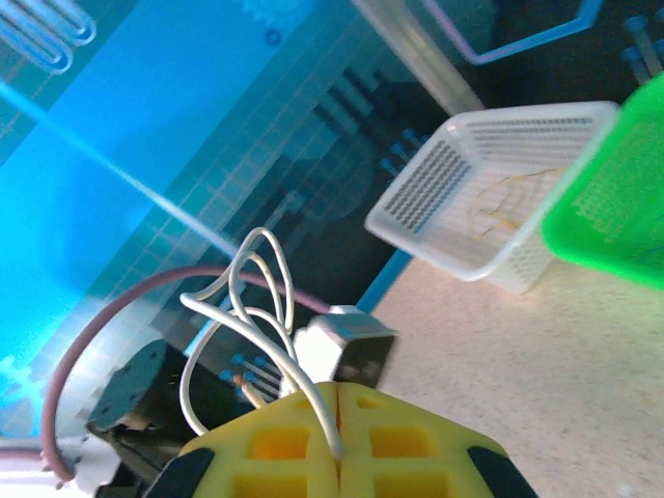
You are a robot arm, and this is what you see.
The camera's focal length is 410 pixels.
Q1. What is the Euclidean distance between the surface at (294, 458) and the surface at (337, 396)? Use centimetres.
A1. Estimated: 1.6 centimetres.

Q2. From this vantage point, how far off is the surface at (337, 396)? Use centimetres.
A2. I'd say 8.2 centimetres.

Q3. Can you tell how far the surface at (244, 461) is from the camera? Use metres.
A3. About 0.061 metres.

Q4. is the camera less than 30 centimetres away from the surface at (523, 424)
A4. No

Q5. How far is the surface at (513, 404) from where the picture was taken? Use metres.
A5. That's 0.442 metres.

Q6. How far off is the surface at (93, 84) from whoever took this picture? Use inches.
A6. I'd say 23.3 inches.

